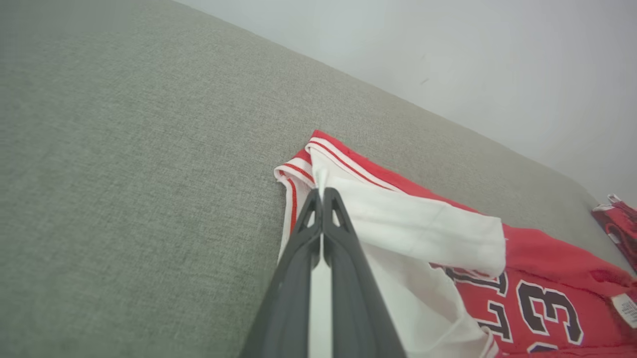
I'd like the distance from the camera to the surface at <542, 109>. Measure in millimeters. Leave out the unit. 541
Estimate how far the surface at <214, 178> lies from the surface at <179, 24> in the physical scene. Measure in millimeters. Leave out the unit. 227
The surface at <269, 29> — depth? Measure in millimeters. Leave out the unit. 460
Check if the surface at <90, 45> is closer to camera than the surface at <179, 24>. Yes.
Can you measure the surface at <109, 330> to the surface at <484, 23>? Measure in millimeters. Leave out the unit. 639
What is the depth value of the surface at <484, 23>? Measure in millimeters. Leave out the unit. 429
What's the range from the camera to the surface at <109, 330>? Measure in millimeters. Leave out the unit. 102
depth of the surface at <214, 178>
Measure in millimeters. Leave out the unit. 157
